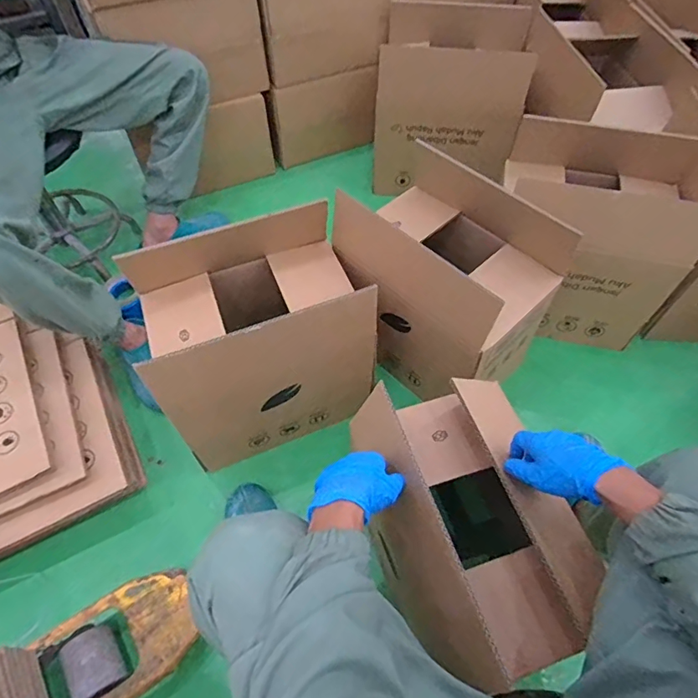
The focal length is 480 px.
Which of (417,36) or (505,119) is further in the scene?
(417,36)

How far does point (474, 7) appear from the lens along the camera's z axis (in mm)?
1262

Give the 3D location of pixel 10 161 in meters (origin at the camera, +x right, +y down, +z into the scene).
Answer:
(-0.572, -0.317, 0.826)

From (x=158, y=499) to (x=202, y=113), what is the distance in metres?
0.878

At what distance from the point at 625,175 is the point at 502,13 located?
0.567 metres

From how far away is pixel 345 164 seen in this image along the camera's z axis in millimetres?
1485

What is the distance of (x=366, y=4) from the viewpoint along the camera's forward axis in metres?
1.222

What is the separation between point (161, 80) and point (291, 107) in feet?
1.298

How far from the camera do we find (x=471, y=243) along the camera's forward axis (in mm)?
1001

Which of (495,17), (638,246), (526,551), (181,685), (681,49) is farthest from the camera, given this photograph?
(495,17)

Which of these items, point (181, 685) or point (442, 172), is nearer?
point (181, 685)

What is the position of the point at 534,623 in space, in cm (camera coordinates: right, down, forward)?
(23.1, 34.1, 59.8)

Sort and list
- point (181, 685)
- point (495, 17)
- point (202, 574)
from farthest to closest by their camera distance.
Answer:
point (495, 17) > point (181, 685) > point (202, 574)

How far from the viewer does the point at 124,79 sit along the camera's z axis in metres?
1.016

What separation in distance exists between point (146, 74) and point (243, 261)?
19.64 inches

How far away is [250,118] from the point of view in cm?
135.5

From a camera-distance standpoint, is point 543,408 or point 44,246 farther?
point 44,246

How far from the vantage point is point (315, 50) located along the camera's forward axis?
4.093 feet

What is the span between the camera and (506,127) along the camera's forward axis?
1.225 meters

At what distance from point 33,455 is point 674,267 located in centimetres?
122.3

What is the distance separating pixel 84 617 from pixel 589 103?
1.423 meters

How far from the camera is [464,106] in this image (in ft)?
3.927

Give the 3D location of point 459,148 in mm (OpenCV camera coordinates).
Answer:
(298, -537, 1281)
